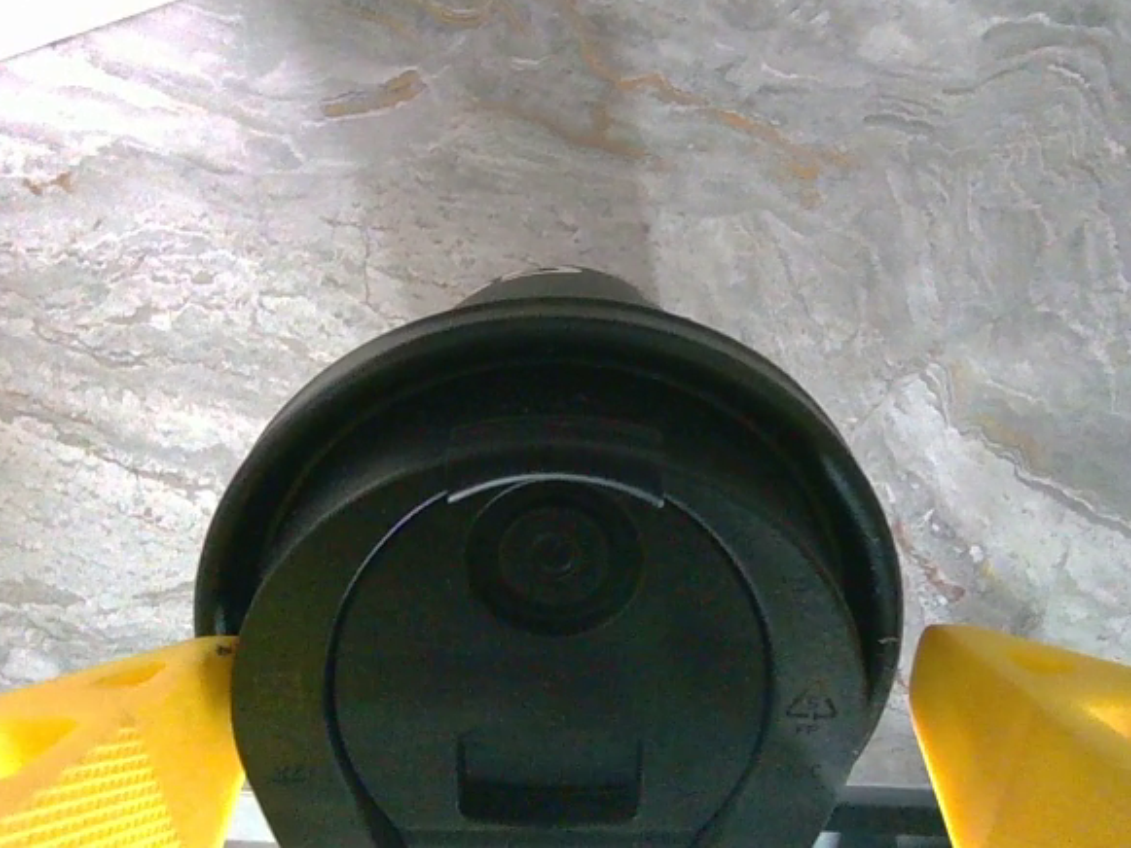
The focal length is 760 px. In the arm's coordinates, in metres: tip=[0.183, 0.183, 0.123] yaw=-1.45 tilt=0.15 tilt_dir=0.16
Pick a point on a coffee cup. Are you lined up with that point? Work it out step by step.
Coffee cup: at (555, 498)
Spot straight below the gripper: (585, 669)
Gap right in the picture ≈ -0.003 m
Gap up in the picture ≈ 0.027 m
Picture right, in the arm's axes = (cos(yaw), sin(yaw)) = (cos(-1.45), sin(-1.45)) = (0.121, -0.993)
Picture up, in the arm's axes = (-sin(yaw), cos(yaw)) = (0.993, 0.121)
Move = gap right × picture right + gap up × picture up = -0.003 × (0.121, -0.993) + 0.027 × (0.993, 0.121) = (0.026, 0.006) m
Goal = tip + move = (0.183, 0.183) + (0.026, 0.006) = (0.209, 0.189) m
Length of the move = √(0.026² + 0.006²) = 0.027 m
Lined up (within 0.02 m)? 0.027 ≥ 0.02, so no
